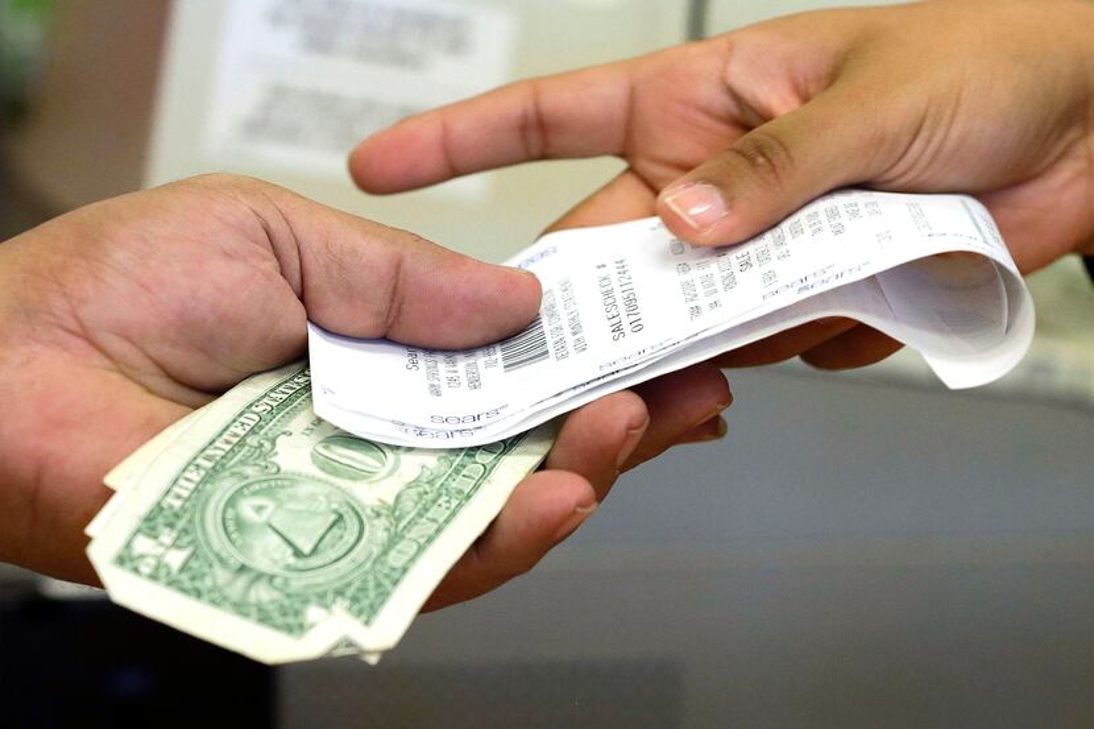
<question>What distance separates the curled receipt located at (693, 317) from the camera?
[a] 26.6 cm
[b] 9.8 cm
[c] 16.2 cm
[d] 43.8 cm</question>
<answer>d</answer>
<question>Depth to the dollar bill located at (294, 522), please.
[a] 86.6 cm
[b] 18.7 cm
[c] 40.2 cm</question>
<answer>c</answer>
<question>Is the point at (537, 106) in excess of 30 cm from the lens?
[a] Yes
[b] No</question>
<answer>a</answer>
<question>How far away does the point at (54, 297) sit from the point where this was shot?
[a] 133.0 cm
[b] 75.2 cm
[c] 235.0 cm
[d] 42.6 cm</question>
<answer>d</answer>
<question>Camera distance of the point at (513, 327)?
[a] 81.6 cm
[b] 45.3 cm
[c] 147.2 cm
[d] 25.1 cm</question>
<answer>b</answer>
